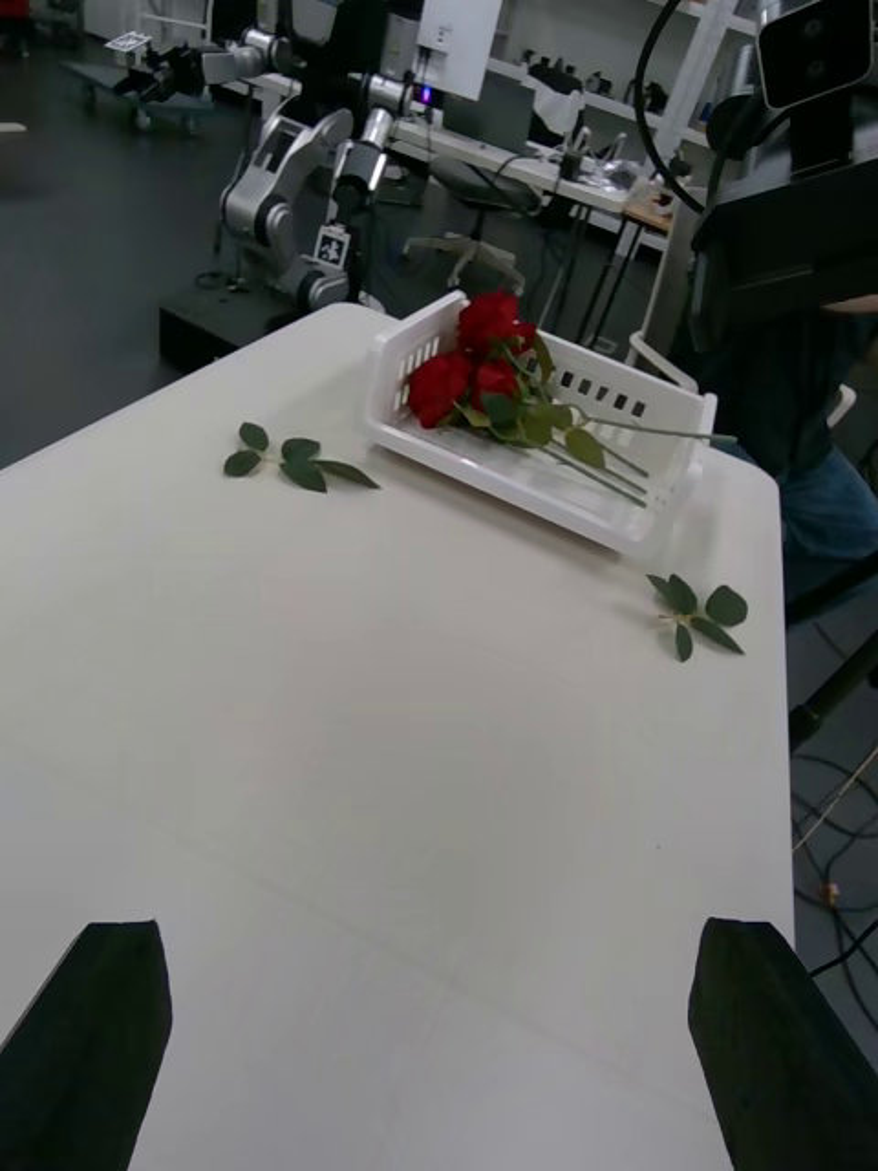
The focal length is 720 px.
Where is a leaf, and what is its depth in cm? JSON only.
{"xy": [727, 608], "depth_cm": 74.5}
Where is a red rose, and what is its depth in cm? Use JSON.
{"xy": [434, 392], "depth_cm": 83.1}
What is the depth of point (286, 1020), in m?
0.37
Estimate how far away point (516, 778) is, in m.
0.52
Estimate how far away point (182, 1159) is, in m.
0.32
